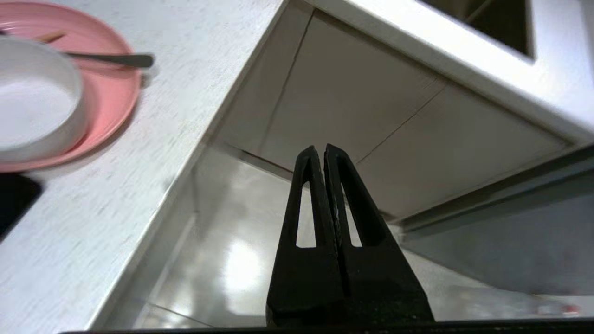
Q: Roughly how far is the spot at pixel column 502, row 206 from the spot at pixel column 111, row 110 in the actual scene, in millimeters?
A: 948 mm
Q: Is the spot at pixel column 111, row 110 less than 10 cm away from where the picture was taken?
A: no
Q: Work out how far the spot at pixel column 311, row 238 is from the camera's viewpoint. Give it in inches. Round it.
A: 47 in
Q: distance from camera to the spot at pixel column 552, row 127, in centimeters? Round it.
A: 61 cm
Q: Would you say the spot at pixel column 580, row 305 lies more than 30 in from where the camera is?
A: yes
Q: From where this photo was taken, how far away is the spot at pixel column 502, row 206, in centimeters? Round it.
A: 84 cm
